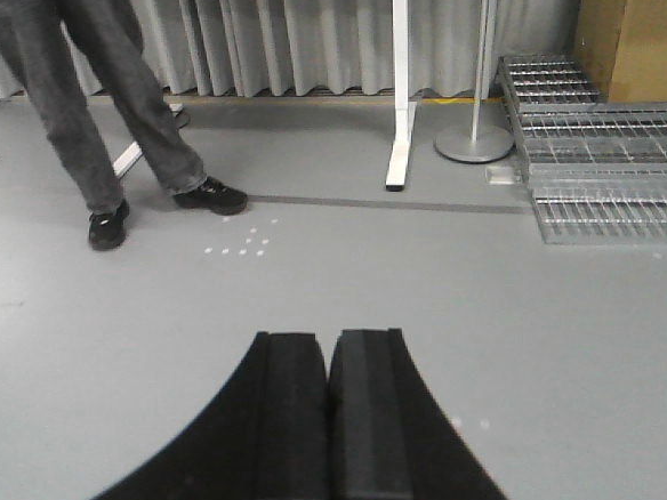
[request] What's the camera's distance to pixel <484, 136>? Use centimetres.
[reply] Around 204.7 centimetres.
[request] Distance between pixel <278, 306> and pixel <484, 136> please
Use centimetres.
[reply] My estimate is 106.8 centimetres.
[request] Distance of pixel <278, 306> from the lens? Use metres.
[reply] 1.457 metres from the camera.
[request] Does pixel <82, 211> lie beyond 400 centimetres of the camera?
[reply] No.
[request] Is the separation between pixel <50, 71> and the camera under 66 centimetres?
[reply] No.
